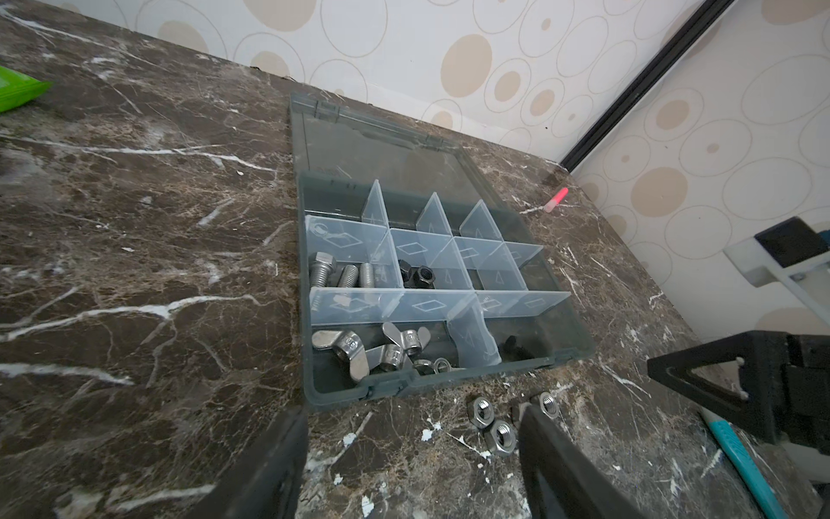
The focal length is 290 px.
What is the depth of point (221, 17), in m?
0.41
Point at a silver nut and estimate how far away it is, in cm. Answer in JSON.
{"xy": [499, 437], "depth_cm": 26.0}
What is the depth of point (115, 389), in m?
0.17
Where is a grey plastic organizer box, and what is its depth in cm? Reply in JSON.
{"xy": [396, 197], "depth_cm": 33.2}
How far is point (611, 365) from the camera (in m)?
0.39
